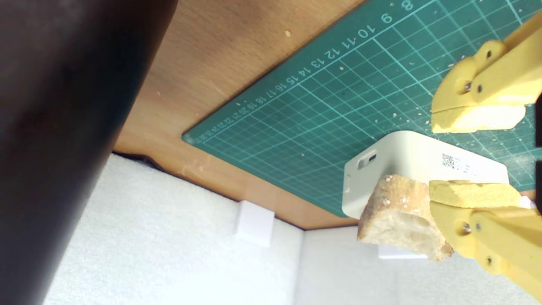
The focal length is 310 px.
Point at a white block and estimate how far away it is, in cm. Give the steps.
Location: (256, 217)
Endpoints: (251, 242), (257, 205)
Apparent span = √((257 − 251)² + (242 − 205)²) = 37 px
Real span ≈ 6.9 cm
Distance = focal length × real span ÷ apparent span = 310 × 6.9 ÷ 37 = 57.8 cm
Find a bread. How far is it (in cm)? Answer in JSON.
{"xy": [398, 225], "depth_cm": 30.8}
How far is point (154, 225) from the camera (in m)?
0.50
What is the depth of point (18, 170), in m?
0.09
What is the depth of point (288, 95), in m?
0.30
